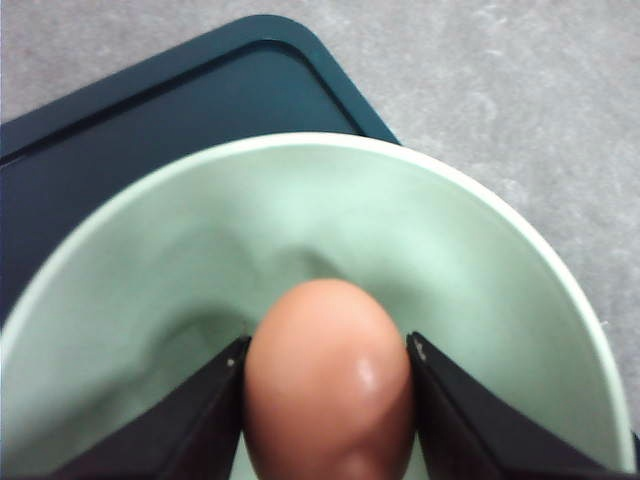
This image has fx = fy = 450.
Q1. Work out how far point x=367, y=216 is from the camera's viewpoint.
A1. ~13.1 centimetres.

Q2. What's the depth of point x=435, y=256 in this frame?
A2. ~13.1 centimetres.

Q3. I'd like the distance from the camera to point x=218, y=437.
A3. ~9.5 centimetres.

